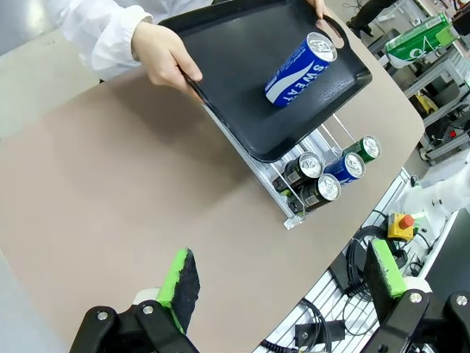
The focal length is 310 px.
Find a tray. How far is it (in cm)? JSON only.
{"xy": [239, 40], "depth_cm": 57.4}
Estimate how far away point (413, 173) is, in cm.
228.1
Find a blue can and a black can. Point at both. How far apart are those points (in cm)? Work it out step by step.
Blue can: at (314, 55), depth: about 45.3 cm
Black can: at (301, 170), depth: about 54.8 cm
Difference across the image: about 17.7 cm
Depth difference = 54.8 - 45.3 = 9.5 cm
Distance = sqrt(difference across the image^2 + depth difference^2) = sqrt(17.7^2 + 9.5^2) = 20.1 cm
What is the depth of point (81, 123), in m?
0.531
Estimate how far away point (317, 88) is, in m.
0.626
